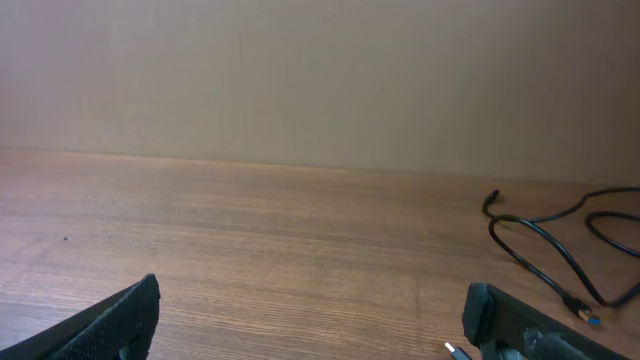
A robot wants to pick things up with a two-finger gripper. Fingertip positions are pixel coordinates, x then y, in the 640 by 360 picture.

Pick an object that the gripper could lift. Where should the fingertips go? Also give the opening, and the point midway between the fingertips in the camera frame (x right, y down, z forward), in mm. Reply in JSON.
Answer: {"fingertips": [[535, 257], [573, 254]], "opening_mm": 51, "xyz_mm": [289, 93, 390]}

